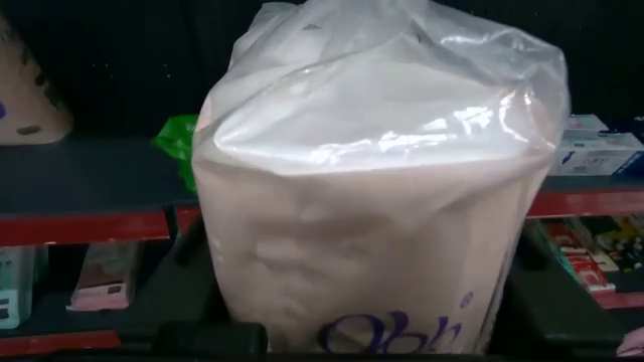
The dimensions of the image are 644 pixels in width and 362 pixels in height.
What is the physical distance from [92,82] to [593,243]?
1.208 m

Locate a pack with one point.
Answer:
(382, 172)

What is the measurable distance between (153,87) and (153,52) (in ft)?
0.193

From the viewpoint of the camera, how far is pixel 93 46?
0.544 meters

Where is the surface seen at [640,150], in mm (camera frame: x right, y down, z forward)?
(434, -43, 444)

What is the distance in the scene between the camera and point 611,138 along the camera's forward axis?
458mm

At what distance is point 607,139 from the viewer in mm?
455

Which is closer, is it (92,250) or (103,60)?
(103,60)

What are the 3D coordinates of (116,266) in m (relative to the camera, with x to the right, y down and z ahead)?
(-0.475, 0.198, 0.762)

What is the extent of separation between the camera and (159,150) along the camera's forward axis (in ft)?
1.571

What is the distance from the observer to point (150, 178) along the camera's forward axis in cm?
44.1

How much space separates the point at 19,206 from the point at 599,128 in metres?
0.785

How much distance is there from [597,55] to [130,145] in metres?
0.851

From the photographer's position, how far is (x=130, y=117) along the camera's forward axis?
1.719ft

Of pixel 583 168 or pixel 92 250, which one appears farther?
pixel 92 250

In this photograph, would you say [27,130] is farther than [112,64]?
No

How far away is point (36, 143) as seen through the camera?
1.564 ft

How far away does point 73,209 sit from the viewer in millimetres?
404
